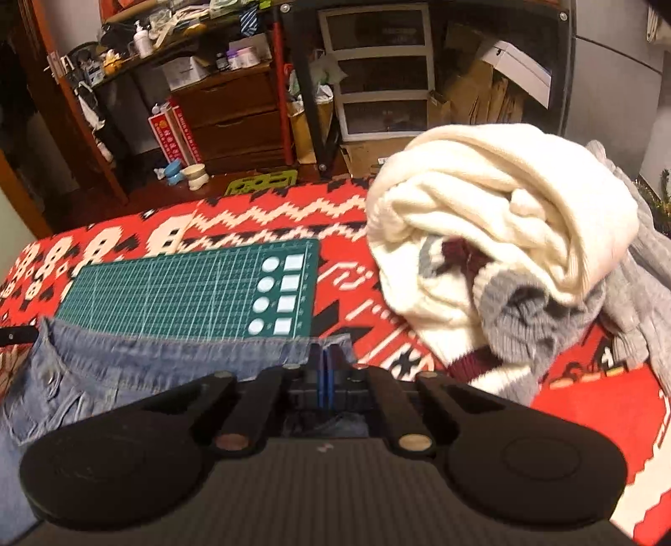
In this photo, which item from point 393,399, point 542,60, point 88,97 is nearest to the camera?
point 393,399

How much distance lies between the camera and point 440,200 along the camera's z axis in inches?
5.75

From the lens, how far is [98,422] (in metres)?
0.05

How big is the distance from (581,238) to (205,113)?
1457 mm

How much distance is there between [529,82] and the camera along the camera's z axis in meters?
0.75

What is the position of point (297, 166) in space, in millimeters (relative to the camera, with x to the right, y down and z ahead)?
(-113, -469, 1278)

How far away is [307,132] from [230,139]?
14.79 inches

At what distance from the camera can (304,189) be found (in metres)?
0.30

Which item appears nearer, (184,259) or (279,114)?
(184,259)

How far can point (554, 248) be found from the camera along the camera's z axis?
110mm

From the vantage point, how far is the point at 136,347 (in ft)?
0.65

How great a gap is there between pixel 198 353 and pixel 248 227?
0.14 meters

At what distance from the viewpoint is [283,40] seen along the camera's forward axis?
88.3 cm

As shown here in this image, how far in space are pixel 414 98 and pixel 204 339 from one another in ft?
4.52

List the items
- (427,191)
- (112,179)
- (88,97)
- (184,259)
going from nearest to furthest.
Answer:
(427,191), (184,259), (88,97), (112,179)

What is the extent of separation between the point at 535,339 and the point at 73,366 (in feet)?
1.06

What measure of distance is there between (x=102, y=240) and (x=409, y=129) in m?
1.35

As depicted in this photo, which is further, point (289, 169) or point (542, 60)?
point (289, 169)

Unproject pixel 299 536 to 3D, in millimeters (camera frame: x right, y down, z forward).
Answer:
(-3, 37, 33)

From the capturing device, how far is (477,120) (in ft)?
3.11

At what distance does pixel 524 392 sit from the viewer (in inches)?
4.74

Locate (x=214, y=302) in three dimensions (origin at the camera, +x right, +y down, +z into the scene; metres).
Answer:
(-0.082, 0.020, 0.224)

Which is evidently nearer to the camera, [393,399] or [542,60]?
[393,399]
